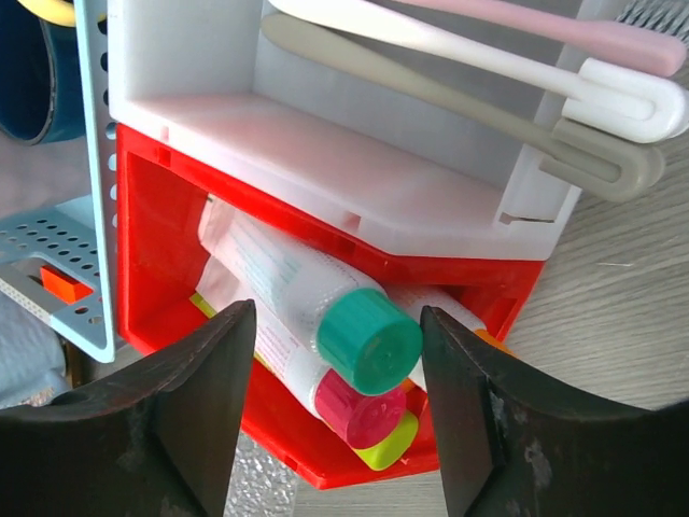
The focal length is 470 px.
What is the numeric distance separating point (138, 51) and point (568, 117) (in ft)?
0.529

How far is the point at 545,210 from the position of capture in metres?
0.154

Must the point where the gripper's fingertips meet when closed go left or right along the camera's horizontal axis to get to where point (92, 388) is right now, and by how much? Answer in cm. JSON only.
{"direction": "left", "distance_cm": 4.0}

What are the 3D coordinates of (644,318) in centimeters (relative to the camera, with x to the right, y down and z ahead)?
(11.9, 2.4, 18.4)

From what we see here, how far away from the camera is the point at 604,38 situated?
11.7cm

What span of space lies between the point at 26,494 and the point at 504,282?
0.148 meters

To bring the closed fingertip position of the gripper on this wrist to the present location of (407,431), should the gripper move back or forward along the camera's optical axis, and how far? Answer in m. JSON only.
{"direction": "forward", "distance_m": 0.043}

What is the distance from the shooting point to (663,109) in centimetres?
11.1

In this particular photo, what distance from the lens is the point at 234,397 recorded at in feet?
0.396

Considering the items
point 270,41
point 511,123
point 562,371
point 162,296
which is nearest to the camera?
point 511,123

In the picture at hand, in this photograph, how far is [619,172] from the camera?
121mm

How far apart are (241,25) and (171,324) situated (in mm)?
158

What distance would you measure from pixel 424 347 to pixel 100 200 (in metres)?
0.165

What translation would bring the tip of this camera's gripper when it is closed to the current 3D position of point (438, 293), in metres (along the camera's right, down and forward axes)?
(0.036, -0.005, 0.012)

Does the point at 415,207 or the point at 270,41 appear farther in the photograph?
the point at 270,41

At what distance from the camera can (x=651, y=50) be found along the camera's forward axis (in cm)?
11.0

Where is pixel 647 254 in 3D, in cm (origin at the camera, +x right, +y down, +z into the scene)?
(11.6, -0.1, 17.7)

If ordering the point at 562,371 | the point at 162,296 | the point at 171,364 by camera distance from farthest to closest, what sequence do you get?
the point at 162,296 → the point at 562,371 → the point at 171,364

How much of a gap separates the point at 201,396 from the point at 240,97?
0.175 m

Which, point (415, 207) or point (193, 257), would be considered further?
point (193, 257)

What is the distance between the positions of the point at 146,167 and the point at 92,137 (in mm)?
25

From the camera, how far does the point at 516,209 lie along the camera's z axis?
5.97 inches

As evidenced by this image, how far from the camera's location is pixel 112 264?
0.231 meters

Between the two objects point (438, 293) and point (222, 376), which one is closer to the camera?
point (222, 376)

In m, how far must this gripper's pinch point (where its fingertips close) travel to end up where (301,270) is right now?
0.017

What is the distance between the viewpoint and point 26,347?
393 mm

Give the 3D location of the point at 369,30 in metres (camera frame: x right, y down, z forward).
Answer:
(0.009, -0.086, 0.175)
